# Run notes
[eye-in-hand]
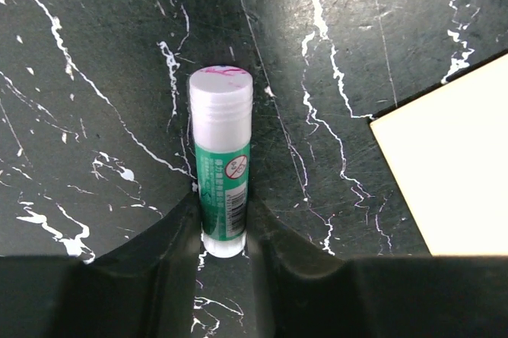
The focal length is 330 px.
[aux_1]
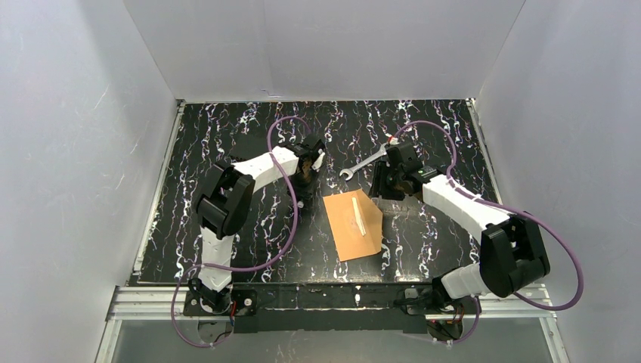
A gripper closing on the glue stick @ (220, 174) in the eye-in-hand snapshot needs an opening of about 0.018 m.
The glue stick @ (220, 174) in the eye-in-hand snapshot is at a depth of 0.114 m.
